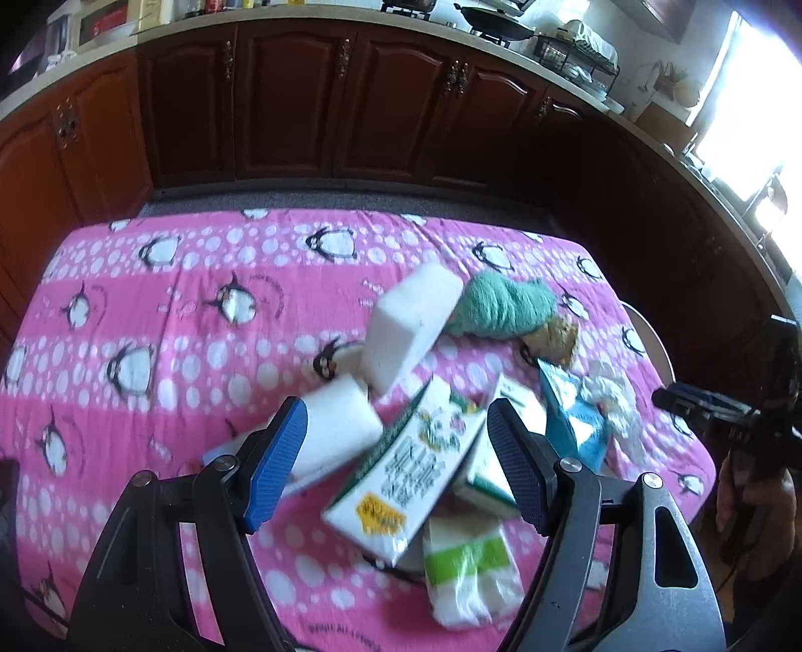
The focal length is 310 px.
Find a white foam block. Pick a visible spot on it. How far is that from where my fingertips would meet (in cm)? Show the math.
Where the fingertips would meet: at (396, 409), depth ≈ 13.1 cm
White foam block: at (410, 315), depth ≈ 16.6 cm
Forward = object depth - fingertip depth = 16.6 - 13.1 = 3.5 cm
Right of the fingertips ≈ 0.7 cm
Down from the fingertips ≈ -4.2 cm
Distance = √(forward² + right² + down²) = √(3.5² + 0.7² + (-4.2)²) = 5.5 cm
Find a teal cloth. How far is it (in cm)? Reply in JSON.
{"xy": [496, 306], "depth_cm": 25.4}
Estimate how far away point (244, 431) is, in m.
0.189
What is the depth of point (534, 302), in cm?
28.0
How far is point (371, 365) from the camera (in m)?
0.209
